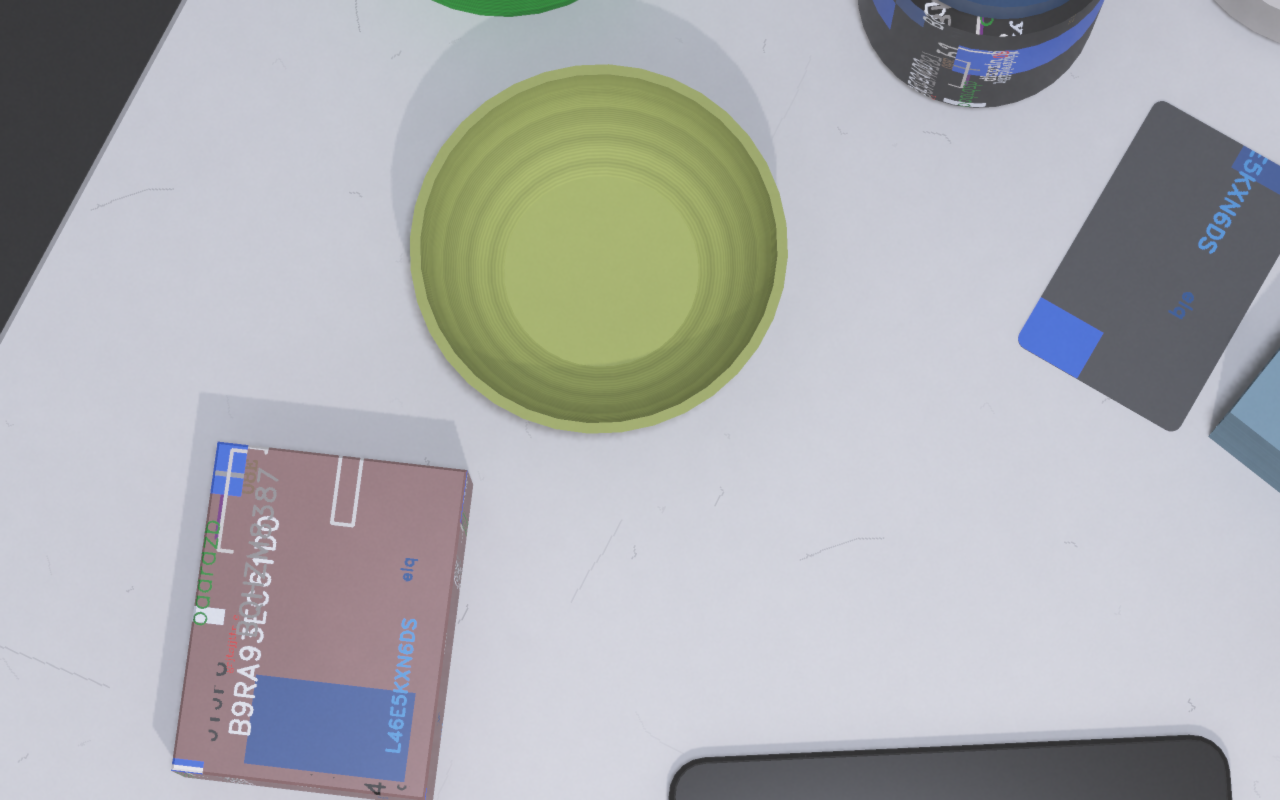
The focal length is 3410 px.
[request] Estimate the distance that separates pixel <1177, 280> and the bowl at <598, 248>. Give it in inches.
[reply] 6.7
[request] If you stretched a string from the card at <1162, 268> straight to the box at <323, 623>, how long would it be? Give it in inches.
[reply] 10.5
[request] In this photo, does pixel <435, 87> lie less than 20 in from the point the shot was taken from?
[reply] nope
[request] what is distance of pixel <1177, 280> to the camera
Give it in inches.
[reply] 39.4
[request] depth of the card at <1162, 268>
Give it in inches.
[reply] 39.4
